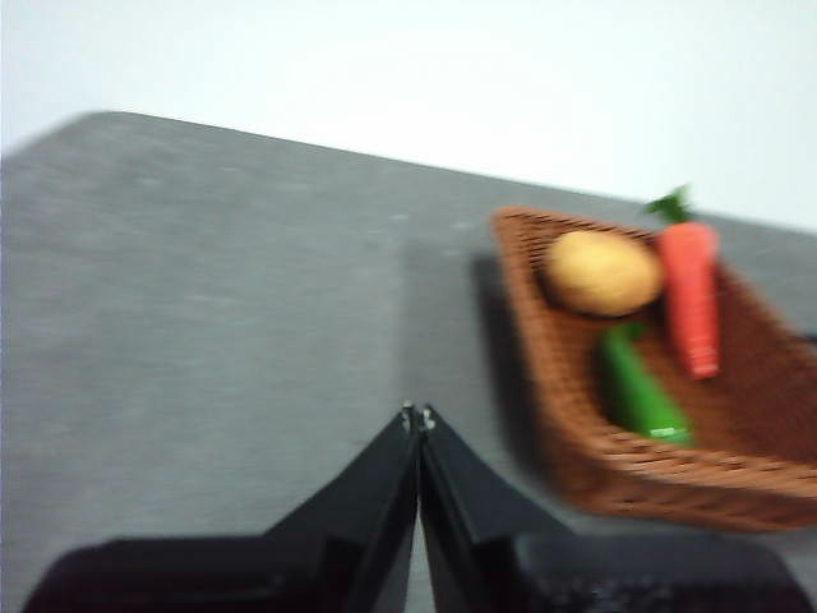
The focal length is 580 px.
The distance separating the basket seen at (613, 474) from the fingertips is 16.2cm.
